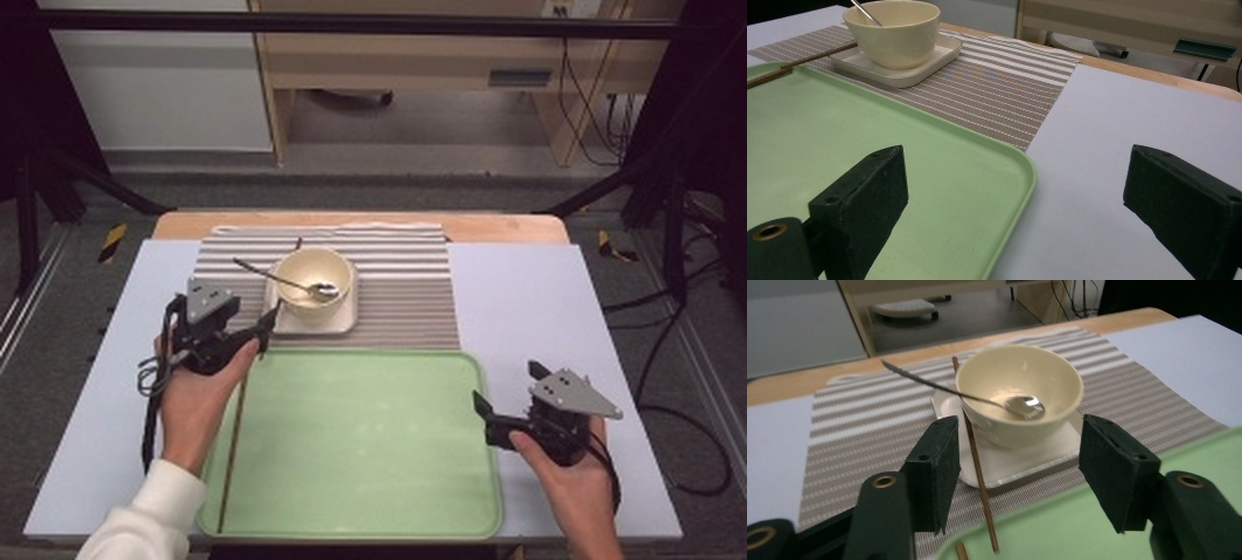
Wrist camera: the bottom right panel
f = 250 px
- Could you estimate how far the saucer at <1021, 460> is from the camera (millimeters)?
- 255 mm
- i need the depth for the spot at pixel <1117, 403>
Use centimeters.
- 32.0 cm
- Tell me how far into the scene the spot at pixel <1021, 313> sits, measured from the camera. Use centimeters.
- 185.0 cm
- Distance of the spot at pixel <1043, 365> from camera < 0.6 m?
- yes
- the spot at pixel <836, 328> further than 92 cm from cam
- yes
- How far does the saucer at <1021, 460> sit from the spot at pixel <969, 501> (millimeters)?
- 66 mm
